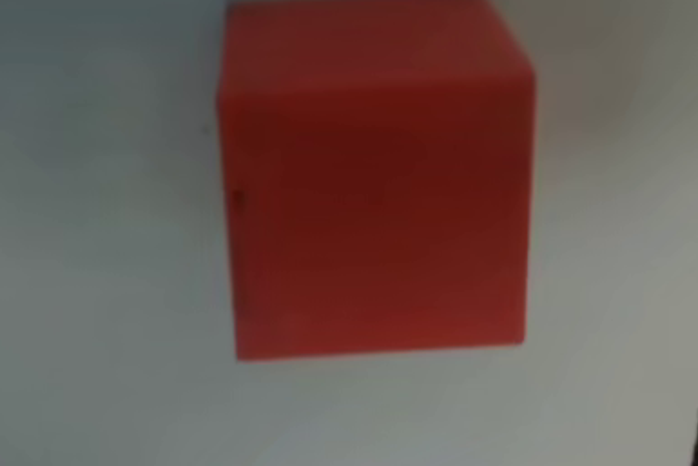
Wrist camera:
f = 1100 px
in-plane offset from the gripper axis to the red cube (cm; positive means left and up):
-0.6, 2.8
